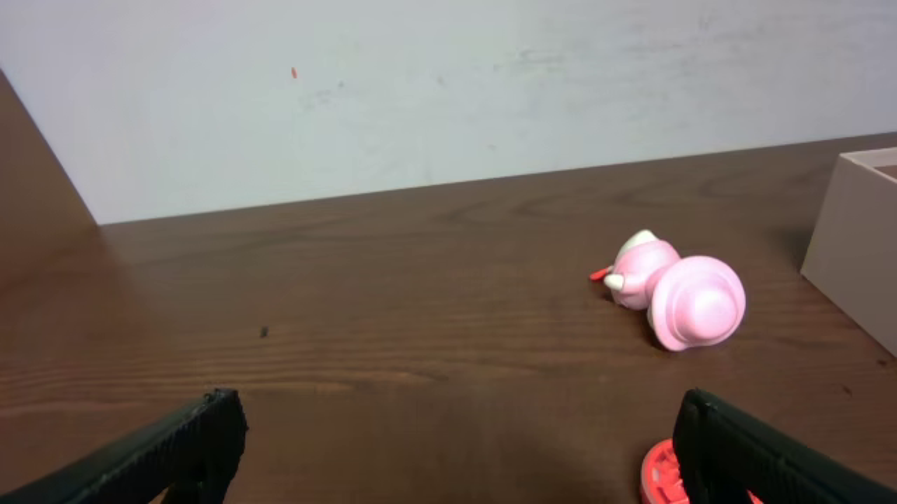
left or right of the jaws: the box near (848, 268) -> right
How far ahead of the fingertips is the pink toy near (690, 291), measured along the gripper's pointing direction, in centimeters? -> 18.3
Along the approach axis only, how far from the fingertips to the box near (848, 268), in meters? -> 0.219
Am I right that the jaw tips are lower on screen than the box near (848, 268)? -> yes
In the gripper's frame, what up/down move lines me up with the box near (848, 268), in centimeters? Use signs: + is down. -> +8.1
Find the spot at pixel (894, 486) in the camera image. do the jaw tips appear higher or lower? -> higher
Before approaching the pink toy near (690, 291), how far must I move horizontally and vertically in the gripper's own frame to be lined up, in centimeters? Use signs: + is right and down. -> +15.5, +8.0
